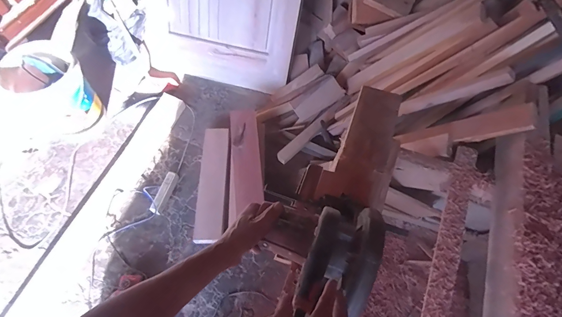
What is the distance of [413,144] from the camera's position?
3.303 ft

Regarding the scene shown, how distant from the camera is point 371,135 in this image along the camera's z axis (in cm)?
83.1

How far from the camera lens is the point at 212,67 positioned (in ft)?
5.580

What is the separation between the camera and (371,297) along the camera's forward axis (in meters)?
1.238

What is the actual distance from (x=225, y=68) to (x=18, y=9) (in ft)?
3.457

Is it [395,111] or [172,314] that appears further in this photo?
[395,111]

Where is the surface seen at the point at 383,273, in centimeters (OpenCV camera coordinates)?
(43.4, 48.9, 130.0)

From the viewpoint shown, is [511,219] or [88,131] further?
[88,131]

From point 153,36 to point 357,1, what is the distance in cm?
109.6

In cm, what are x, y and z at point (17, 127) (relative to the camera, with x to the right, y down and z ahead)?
(-127.0, -14.7, 142.9)

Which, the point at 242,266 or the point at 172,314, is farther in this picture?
the point at 242,266

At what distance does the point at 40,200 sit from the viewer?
1.362m

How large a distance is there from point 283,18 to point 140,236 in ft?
3.982

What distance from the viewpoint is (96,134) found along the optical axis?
158.4cm

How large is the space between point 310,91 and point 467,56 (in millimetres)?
660

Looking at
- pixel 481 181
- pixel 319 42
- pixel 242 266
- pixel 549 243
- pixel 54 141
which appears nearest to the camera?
pixel 549 243

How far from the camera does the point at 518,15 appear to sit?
0.982 m

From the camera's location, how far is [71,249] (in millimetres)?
1244

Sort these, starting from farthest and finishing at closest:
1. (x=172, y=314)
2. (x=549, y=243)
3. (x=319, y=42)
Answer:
(x=319, y=42) → (x=549, y=243) → (x=172, y=314)

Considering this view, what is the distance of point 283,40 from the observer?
154.9cm

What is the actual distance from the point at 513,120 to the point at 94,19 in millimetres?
1907

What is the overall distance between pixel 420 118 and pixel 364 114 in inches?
17.94

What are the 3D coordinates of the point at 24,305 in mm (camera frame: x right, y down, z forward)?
(-992, 568, 1128)
